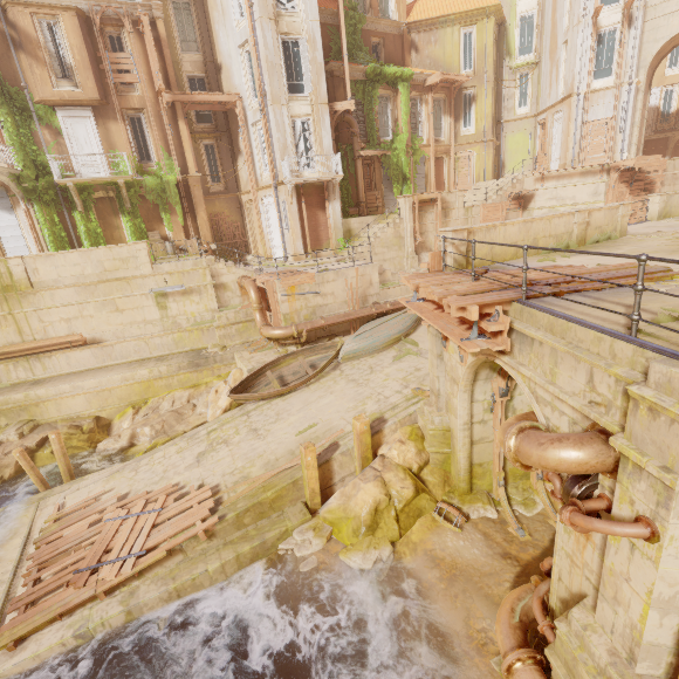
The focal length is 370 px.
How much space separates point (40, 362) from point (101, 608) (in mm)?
13560

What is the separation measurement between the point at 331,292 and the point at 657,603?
51.8ft

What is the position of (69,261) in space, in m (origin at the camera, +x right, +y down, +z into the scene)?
(-12.53, -3.60, 17.47)

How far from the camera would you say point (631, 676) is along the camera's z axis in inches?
180

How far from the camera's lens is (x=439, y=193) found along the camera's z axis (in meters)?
23.2

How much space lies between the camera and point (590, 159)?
26128mm

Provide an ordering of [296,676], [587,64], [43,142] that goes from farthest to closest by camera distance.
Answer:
[587,64]
[43,142]
[296,676]

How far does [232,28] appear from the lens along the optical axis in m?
21.7

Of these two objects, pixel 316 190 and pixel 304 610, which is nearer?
pixel 304 610

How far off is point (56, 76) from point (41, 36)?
1630mm

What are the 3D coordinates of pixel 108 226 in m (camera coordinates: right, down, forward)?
(-13.48, -6.56, 21.98)

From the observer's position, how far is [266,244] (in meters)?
25.2

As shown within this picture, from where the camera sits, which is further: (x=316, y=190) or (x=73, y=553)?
(x=316, y=190)

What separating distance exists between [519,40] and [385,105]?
43.5ft

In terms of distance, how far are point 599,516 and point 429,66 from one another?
33.3m

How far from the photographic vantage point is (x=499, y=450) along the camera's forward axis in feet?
33.8

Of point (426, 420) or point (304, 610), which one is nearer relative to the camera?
point (304, 610)

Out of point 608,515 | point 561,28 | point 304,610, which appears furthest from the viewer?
point 561,28

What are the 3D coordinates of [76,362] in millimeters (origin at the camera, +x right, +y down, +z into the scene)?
(-12897, 1137, 18331)

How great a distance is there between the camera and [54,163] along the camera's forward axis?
64.6 ft

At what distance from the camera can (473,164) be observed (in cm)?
3044

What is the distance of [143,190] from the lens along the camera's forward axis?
22202 millimetres

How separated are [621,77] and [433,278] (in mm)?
25870
